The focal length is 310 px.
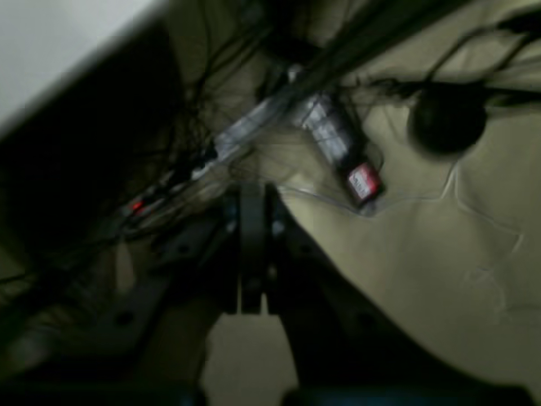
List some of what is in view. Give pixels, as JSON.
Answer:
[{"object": "small red-and-white label", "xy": [364, 181]}, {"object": "blurred beige floor", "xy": [444, 253]}]

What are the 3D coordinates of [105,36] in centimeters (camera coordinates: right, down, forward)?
(-7.5, -7.6, 13.4)

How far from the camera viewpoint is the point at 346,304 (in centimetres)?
6.7

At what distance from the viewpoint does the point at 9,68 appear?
0.443 feet

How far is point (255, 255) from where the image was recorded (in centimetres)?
9.0

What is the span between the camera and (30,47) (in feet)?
0.440

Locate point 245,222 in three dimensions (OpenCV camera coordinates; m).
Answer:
(-0.008, 0.006, 0.091)

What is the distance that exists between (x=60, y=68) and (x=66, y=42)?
0.040 feet

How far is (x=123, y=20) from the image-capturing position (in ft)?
0.437

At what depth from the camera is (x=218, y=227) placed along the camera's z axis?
0.090 meters

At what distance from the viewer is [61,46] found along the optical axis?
5.30 inches

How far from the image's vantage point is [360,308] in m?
0.066
